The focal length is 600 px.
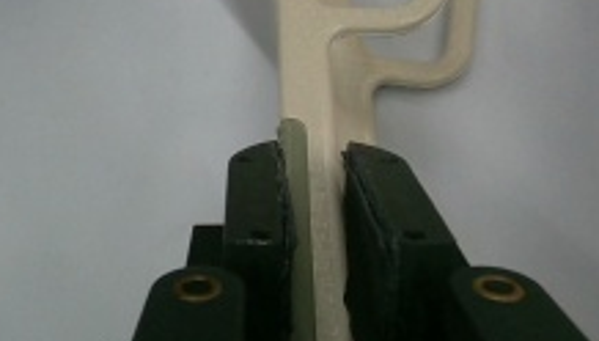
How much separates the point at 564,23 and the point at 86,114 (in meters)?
0.124

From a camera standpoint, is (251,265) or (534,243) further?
(534,243)

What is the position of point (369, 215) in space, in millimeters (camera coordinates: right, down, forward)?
(10, 6, 84)

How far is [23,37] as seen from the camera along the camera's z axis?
0.166 meters

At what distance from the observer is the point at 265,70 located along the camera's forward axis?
0.154 meters

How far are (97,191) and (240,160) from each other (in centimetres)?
6.3

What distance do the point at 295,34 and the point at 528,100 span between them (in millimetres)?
64

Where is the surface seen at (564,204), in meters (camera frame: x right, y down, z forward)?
(0.058, 0.007, 0.135)

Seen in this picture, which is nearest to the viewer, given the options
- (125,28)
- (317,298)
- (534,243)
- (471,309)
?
(471,309)

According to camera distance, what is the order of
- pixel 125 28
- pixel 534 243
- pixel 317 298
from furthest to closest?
pixel 125 28 → pixel 534 243 → pixel 317 298

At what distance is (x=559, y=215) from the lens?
0.134 meters

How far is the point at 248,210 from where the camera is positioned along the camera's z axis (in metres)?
0.083

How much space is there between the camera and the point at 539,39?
5.93 inches

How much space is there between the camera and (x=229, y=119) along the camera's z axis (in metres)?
0.150

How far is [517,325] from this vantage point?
0.212 ft

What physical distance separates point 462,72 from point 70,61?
4.12 inches

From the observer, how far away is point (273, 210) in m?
0.083

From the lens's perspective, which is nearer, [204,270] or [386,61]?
[204,270]

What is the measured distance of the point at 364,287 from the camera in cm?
8.3

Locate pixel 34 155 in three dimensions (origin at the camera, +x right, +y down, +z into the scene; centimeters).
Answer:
(-6.9, -0.4, 15.1)

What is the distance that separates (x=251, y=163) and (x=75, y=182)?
7.0 cm

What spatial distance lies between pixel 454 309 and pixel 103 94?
0.385 ft

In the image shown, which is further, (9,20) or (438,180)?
(9,20)
